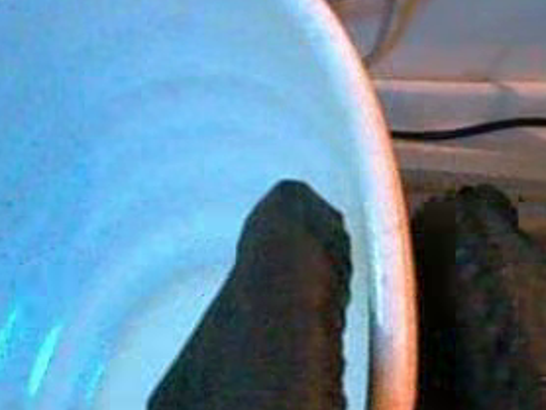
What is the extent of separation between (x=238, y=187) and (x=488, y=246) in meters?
0.088

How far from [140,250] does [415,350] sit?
0.382 feet

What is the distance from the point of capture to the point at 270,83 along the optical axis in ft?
0.461

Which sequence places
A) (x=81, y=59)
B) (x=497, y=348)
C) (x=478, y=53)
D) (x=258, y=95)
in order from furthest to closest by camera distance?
1. (x=478, y=53)
2. (x=81, y=59)
3. (x=258, y=95)
4. (x=497, y=348)

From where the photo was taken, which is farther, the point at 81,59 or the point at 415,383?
the point at 81,59

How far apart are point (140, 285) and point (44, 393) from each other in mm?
34

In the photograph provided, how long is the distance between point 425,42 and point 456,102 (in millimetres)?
46

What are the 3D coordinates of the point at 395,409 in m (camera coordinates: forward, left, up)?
(0.069, -0.011, -0.018)

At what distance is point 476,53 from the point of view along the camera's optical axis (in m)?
0.489

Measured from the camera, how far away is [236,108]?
0.152 m

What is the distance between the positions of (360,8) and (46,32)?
0.385m

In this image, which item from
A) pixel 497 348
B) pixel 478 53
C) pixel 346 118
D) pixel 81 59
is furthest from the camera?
pixel 478 53

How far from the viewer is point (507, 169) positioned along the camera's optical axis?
44.9 centimetres

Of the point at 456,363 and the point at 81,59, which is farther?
the point at 81,59

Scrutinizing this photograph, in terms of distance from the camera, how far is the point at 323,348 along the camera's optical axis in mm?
67

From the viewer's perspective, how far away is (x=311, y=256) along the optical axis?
7.8 centimetres

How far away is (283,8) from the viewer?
10.3 centimetres

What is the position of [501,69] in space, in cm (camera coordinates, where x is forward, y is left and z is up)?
(48.3, -14.6, 8.6)

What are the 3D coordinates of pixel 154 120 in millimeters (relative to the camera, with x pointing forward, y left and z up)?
(168, 25, 18)

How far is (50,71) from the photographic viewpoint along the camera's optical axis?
0.565ft

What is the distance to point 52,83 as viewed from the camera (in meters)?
0.174

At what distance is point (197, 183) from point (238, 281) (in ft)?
0.303

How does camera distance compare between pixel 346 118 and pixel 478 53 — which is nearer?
pixel 346 118
